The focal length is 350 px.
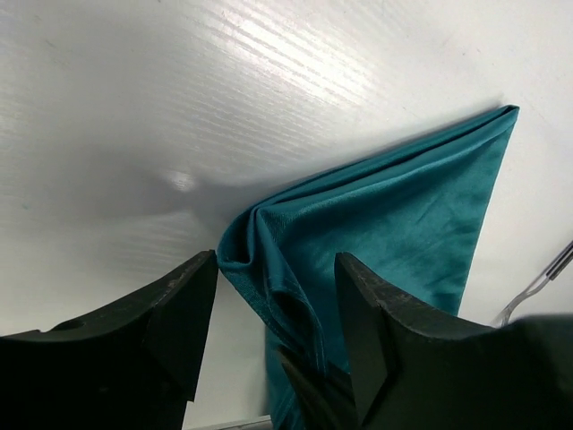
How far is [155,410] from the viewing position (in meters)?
0.082

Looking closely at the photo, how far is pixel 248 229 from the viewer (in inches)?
6.96

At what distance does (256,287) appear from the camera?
16.3 cm

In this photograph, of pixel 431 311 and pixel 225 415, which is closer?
pixel 431 311

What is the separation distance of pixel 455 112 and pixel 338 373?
0.177m

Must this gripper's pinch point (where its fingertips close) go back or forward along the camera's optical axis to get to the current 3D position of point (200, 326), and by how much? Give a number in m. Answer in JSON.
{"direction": "back", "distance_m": 0.027}

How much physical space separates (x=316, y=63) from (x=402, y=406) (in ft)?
0.476

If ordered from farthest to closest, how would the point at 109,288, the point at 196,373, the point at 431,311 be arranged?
the point at 109,288, the point at 196,373, the point at 431,311

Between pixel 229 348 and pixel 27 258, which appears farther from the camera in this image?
pixel 229 348

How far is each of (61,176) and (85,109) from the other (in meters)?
0.028

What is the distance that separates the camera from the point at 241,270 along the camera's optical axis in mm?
161

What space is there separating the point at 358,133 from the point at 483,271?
0.832 feet

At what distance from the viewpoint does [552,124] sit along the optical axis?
11.13 inches

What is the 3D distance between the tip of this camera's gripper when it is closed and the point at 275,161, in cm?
5.5

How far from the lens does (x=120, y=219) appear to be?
15.6 centimetres

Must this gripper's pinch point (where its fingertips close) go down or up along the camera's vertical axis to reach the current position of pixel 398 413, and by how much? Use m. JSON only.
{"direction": "down", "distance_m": 0.024}

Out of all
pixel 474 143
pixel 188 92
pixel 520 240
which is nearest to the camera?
pixel 188 92

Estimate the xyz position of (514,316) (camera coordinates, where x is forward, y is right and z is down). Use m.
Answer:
(0.471, 0.306, 0.131)

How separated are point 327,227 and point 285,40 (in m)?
0.102

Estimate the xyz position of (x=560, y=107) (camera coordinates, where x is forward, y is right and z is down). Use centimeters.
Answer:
(27.6, 21.6, -8.9)

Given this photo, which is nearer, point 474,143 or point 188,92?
point 188,92

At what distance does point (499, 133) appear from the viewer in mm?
223

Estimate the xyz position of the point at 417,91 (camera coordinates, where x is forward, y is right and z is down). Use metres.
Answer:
(0.200, 0.074, -0.074)

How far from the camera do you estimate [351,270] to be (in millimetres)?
118

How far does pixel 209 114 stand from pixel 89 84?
1.81 inches

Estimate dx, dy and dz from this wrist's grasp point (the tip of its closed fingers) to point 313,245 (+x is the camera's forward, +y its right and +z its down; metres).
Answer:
(0.061, 0.021, -0.001)

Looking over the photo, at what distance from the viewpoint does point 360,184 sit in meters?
0.197
